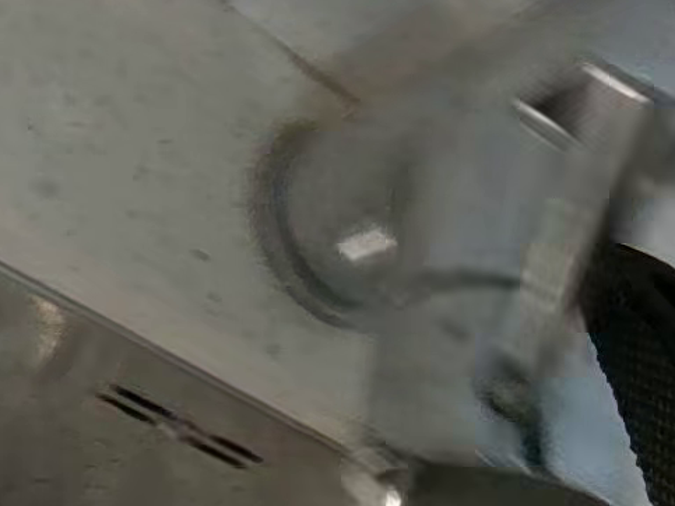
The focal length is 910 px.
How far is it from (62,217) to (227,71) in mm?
67

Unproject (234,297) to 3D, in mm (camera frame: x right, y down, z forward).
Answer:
(-26, 11, 221)

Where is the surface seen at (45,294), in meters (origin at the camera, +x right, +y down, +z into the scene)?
(-0.065, 0.009, 0.194)

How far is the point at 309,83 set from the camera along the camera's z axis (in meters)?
0.262

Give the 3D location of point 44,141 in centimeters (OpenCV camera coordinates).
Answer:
(-6.7, -2.6, 20.1)

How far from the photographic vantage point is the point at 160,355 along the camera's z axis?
0.691 ft

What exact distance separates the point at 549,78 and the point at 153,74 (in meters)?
0.101

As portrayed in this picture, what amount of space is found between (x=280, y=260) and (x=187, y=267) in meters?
0.025

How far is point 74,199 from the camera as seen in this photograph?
20.1 cm

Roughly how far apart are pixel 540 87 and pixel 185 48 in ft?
0.331

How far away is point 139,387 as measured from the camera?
8.93 inches

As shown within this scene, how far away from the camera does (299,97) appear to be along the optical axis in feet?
0.846

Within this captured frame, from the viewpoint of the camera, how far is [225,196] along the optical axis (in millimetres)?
228

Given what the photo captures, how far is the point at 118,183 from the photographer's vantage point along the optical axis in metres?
0.210

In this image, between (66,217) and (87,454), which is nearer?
(66,217)

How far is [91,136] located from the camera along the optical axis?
0.686 ft

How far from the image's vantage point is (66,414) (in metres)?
0.249

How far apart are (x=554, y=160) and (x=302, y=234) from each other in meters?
0.080

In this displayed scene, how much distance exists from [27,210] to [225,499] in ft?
0.439
